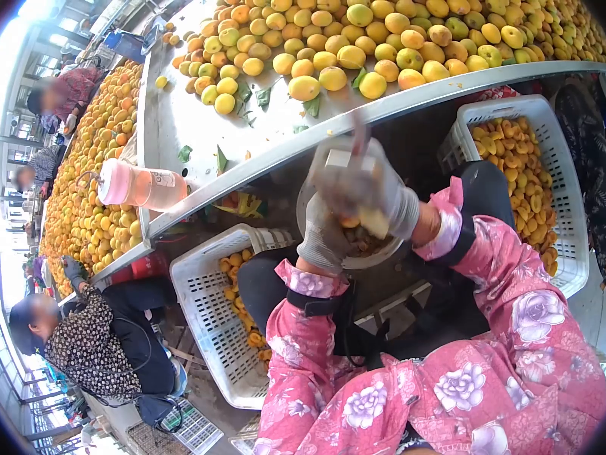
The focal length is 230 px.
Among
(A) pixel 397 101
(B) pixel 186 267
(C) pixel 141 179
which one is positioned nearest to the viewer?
(A) pixel 397 101

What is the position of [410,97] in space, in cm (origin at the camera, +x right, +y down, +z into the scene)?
(13.5, -16.4, 23.8)

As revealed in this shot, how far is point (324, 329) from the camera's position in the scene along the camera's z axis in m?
0.295

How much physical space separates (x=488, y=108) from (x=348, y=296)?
0.524 meters

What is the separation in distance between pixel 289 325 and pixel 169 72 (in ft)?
2.446

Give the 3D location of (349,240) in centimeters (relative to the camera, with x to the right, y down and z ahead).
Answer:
(5.7, 1.6, 28.2)

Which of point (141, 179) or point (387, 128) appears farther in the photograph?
point (387, 128)

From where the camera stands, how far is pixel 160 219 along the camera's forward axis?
0.378 m

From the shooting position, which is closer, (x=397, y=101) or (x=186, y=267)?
(x=397, y=101)

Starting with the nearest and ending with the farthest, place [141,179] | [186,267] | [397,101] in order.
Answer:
[397,101]
[141,179]
[186,267]

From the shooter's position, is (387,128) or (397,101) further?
(387,128)

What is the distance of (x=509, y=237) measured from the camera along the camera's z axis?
185 mm

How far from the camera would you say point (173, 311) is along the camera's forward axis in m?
1.021

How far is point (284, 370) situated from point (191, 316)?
1.632 ft

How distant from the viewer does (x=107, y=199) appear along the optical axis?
26.4 centimetres

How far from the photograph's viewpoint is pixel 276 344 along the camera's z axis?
0.960 feet

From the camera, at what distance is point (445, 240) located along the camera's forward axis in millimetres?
195

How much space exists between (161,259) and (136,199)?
0.743 m

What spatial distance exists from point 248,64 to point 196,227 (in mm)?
636

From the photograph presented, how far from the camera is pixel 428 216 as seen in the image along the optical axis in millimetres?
205

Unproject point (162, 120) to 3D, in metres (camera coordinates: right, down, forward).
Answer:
(-0.373, -0.281, 0.483)

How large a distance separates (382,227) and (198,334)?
26.84 inches

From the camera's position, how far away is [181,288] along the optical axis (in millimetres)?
653
